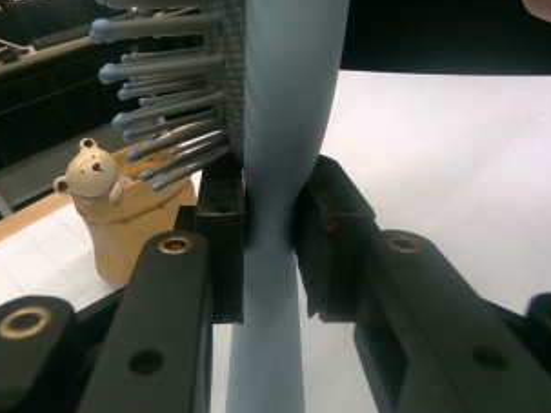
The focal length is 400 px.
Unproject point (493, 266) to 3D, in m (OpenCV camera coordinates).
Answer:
(0.121, 0.034, 0.228)

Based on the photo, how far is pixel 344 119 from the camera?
0.44 m

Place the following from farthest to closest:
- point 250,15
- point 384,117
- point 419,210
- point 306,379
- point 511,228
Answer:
point 384,117
point 419,210
point 511,228
point 306,379
point 250,15

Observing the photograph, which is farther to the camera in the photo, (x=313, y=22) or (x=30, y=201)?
(x=30, y=201)

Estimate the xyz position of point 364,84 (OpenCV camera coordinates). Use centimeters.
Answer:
(11.2, -15.4, 51.0)

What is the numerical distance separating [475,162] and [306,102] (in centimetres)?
27.9

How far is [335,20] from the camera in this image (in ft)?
0.24

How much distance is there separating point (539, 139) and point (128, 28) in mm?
344

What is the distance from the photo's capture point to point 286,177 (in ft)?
0.30

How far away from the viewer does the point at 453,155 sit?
0.33 meters

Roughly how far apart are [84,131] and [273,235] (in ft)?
5.72

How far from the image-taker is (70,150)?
1594mm

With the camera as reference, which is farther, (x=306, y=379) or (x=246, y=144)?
(x=306, y=379)

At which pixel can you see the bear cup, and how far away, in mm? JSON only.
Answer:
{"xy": [120, 215], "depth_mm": 225}

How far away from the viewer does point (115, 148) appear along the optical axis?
173.0 centimetres

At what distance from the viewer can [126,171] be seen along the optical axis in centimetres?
26.3

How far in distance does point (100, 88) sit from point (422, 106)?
5.006 ft

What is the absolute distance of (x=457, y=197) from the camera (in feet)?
0.94
